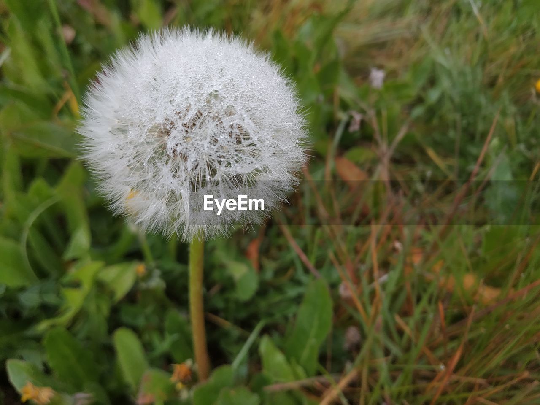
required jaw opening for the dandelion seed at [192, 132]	5 centimeters
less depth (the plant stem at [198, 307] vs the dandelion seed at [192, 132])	the dandelion seed
